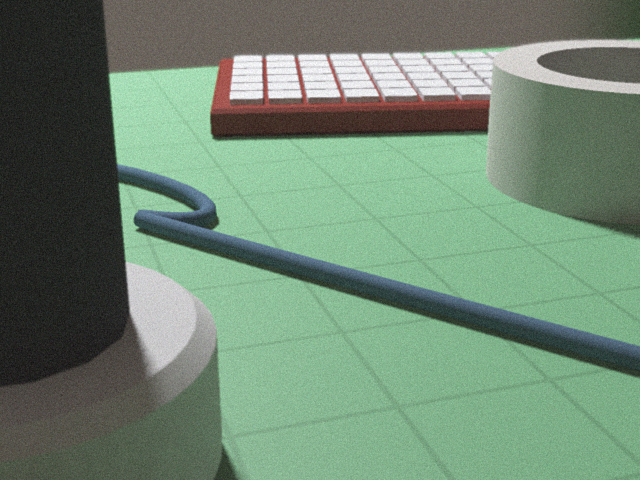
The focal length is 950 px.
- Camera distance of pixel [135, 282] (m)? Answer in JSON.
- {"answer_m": 0.213}
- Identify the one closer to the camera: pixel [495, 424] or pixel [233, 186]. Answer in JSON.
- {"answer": "pixel [495, 424]"}
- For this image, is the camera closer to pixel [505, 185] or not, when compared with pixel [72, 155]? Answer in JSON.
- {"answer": false}
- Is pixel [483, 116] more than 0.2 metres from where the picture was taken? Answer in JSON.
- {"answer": true}
